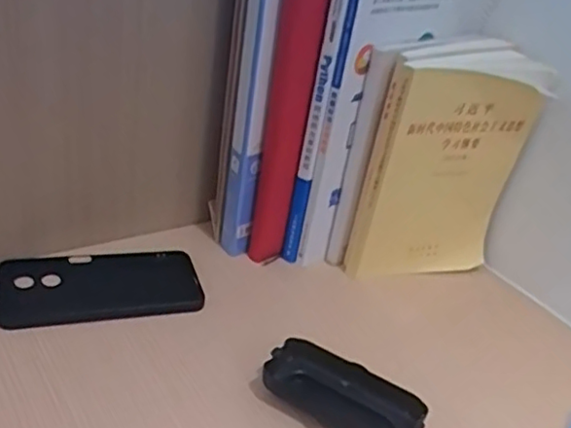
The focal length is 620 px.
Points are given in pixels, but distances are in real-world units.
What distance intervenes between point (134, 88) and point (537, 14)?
36.2 cm

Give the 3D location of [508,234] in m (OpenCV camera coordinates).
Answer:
(0.212, 0.021, 0.620)

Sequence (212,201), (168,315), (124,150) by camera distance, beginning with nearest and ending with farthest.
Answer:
(168,315) → (124,150) → (212,201)

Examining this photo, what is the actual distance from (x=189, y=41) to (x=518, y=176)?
32.5 cm

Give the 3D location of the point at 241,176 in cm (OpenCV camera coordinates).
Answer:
(-3.9, -3.3, 55.0)

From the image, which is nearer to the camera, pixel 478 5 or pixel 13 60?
pixel 13 60

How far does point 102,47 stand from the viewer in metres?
0.486

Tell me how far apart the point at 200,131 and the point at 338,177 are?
0.432 feet

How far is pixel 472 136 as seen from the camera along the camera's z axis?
0.557 meters

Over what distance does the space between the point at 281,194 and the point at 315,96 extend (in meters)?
0.096

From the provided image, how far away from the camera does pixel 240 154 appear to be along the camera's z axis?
1.791 ft

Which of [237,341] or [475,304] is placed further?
[475,304]

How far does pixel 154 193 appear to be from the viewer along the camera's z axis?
582mm

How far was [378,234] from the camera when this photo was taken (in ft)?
1.889

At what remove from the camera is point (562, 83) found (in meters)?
0.588

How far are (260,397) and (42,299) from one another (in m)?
0.197

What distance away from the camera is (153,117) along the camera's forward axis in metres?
0.550

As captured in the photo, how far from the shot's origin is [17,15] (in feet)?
1.503

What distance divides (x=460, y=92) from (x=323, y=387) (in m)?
0.259

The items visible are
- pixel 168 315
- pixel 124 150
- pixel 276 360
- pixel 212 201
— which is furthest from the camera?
pixel 212 201

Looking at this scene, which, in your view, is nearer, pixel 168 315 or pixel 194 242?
pixel 168 315

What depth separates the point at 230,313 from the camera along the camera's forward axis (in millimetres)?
520

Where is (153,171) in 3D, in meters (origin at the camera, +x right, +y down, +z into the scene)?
(-0.122, -0.039, 0.572)
